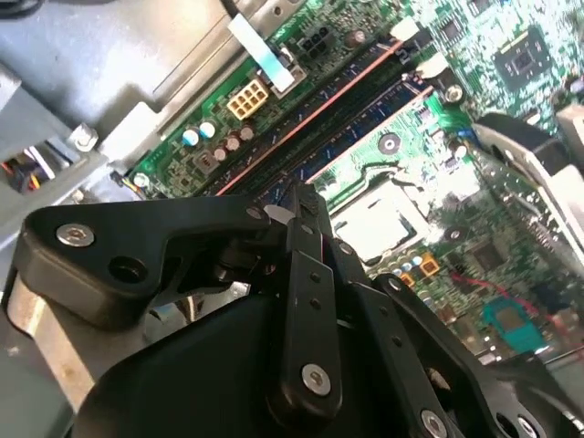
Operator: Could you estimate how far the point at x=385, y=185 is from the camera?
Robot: 202 millimetres
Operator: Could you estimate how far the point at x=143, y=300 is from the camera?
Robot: 67 millimetres
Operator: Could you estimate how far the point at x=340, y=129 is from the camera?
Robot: 181 millimetres
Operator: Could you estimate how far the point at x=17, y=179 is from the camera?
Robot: 187 millimetres
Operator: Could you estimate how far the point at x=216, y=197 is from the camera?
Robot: 108 millimetres
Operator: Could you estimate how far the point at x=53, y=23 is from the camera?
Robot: 180 millimetres
